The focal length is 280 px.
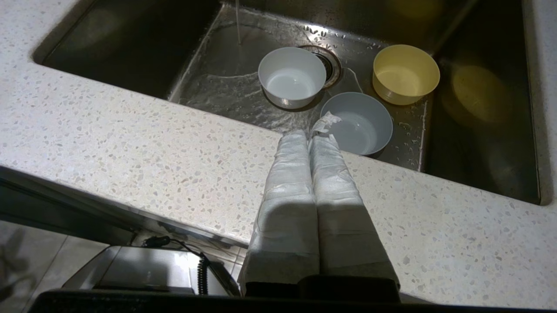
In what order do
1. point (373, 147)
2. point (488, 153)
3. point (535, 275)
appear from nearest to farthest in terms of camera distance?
point (535, 275) → point (488, 153) → point (373, 147)

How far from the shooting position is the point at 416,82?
52.9cm

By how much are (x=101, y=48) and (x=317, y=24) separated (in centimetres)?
41.0

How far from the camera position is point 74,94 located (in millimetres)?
254

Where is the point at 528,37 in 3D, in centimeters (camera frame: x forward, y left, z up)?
(31.9, -28.7, 13.9)

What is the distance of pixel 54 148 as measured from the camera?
232 millimetres

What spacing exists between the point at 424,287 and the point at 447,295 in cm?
1.7

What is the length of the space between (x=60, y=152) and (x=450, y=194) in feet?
1.068

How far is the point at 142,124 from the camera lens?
0.244m

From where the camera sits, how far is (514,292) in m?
0.200

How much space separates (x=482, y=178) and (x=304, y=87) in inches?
12.52

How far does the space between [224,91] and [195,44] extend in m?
0.128

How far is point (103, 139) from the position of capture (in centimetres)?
23.7

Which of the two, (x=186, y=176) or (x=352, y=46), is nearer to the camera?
(x=186, y=176)

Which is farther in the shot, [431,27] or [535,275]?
[431,27]

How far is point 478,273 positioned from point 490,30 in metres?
0.360

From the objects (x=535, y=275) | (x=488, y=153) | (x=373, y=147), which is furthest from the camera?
(x=373, y=147)

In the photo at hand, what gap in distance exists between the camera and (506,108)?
0.320 meters

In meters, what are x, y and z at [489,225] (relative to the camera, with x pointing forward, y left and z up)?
(0.220, -0.167, -0.054)

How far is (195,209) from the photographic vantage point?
218mm

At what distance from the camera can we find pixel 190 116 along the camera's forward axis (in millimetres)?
249

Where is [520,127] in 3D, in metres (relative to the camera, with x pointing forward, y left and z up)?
(0.291, -0.254, 0.032)
